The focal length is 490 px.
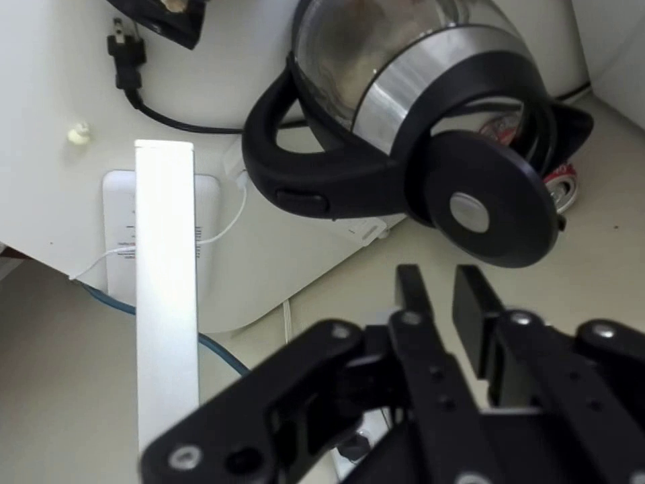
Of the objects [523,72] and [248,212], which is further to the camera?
[248,212]

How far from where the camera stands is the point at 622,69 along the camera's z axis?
1.517ft

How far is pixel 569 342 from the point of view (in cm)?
12.2

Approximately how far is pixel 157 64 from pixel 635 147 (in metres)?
0.461

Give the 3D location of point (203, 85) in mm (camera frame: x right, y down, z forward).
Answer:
(-104, -137, 437)

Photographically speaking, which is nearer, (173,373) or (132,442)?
(173,373)

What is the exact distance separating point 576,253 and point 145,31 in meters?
0.435

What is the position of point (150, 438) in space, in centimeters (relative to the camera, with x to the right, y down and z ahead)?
(-9.8, 11.3, 28.8)

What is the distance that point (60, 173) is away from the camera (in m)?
0.464

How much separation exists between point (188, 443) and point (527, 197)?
20.4 centimetres

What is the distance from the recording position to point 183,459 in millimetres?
83

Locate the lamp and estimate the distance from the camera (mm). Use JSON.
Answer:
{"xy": [166, 288], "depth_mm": 298}

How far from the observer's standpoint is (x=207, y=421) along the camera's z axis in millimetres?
91

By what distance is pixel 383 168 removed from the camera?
0.286m

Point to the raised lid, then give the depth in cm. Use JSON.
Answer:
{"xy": [498, 212], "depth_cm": 25.4}

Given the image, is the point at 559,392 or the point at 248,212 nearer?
the point at 559,392

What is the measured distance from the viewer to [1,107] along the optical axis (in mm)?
414

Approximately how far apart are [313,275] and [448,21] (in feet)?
1.326

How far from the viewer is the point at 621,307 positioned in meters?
0.426
